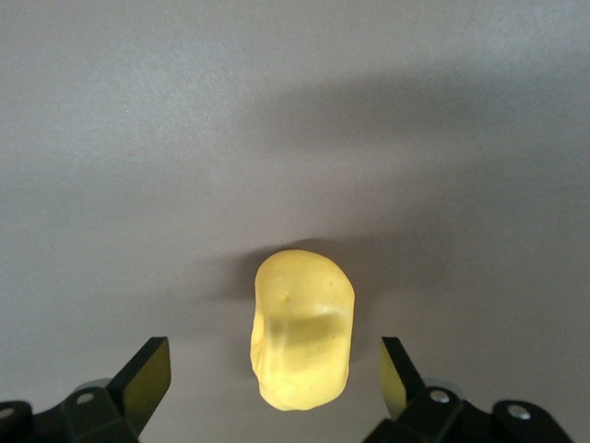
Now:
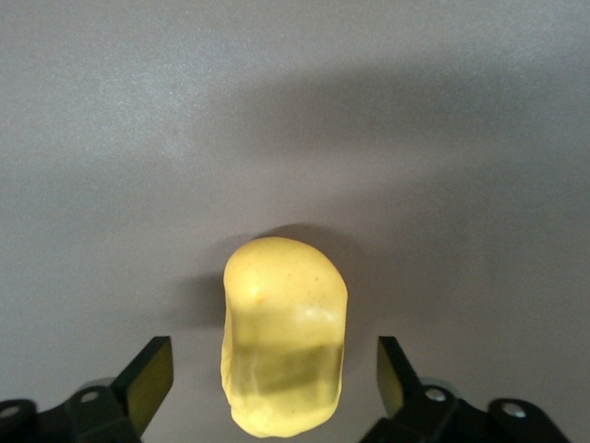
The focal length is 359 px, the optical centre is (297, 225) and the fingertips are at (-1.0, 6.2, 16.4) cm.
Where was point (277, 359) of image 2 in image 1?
[299, 347]
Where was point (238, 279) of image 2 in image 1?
[268, 283]
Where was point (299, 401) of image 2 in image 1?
[315, 380]
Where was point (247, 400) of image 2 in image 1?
[274, 379]
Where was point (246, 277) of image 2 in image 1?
[275, 281]
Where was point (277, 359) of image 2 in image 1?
[299, 347]
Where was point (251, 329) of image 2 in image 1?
[278, 322]
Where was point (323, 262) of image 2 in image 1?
[336, 270]
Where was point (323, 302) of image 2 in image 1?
[336, 302]
